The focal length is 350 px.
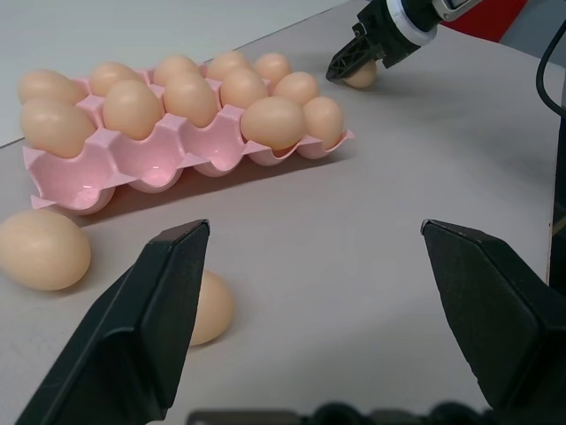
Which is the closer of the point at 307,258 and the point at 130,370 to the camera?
the point at 130,370

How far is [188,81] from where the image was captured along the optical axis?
0.260m

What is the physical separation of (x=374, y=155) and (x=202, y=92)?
0.522 ft

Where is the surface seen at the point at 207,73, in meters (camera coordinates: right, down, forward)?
(-0.067, -0.125, 0.310)

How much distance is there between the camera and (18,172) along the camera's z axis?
24.4 cm

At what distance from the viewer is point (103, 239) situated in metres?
0.216

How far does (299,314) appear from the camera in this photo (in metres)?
0.199

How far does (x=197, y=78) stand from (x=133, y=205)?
10.9cm

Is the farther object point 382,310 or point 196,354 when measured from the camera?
point 382,310

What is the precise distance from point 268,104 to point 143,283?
0.678ft

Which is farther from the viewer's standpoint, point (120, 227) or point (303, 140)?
point (303, 140)

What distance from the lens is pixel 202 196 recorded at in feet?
0.831

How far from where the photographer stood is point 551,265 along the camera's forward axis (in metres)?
0.253

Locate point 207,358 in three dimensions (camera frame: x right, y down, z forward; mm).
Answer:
(-38, 73, 176)

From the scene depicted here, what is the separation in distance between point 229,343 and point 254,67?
25.1 centimetres

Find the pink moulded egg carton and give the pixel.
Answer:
(168, 168)

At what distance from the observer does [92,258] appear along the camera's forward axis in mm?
205

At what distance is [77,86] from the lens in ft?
0.862
